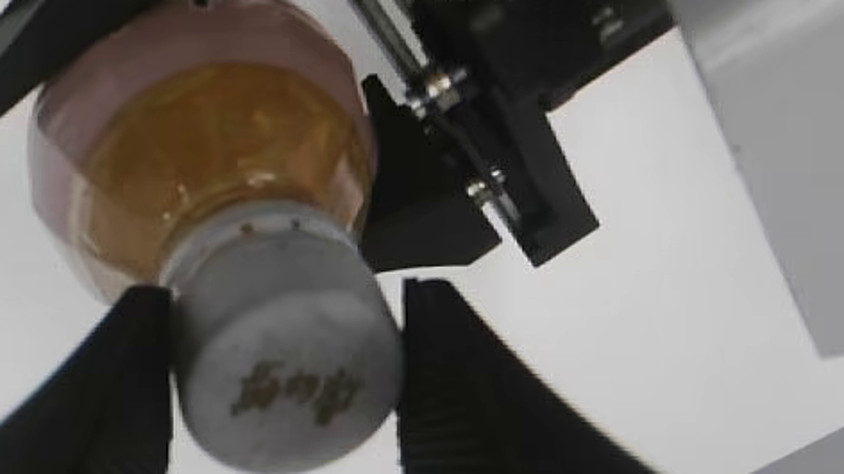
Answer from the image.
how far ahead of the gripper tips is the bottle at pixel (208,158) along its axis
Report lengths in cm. About 2.1 cm along the axis.
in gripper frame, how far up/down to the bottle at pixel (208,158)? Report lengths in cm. It's 2.0 cm up in the gripper's frame.
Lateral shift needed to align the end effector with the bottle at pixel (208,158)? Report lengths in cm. My estimate is 1.2 cm left.
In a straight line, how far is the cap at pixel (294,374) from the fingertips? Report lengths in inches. It's 0.6 in.
